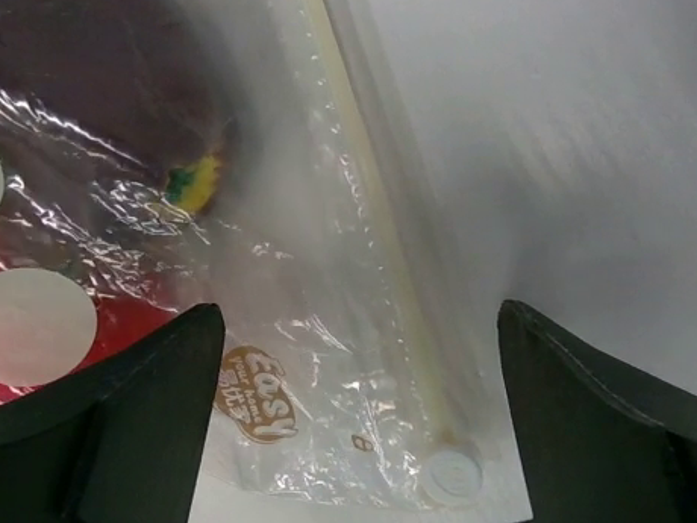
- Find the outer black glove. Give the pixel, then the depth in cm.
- not found
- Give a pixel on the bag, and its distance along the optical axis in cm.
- (317, 393), 18.2 centimetres
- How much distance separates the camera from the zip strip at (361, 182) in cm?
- around 15.7 centimetres
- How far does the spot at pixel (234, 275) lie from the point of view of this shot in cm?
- around 17.6 centimetres
